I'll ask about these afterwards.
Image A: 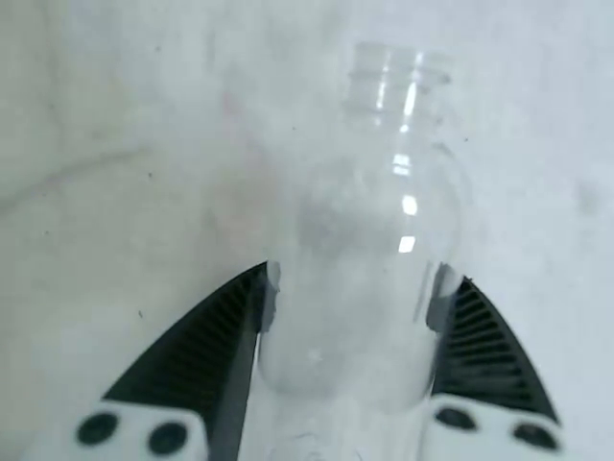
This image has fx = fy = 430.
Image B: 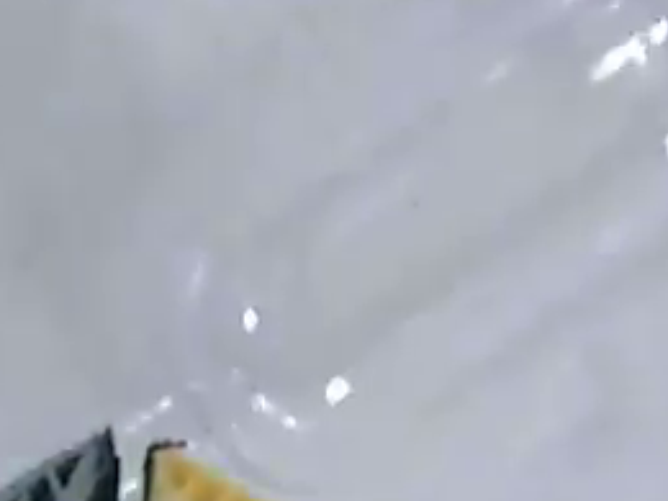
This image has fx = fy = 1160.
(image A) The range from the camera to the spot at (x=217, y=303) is 116 mm.
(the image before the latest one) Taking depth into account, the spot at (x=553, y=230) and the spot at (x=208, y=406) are 123 mm apart.
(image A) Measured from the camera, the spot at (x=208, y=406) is 87 mm away.
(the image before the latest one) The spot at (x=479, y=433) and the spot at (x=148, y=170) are 112 mm apart.
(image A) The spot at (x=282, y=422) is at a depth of 144 mm.
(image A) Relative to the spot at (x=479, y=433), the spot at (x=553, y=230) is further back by 70 mm.
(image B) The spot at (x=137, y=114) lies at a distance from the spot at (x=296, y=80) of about 23 mm.
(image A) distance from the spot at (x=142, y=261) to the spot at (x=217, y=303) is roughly 37 mm
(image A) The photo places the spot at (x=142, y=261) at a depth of 138 mm.
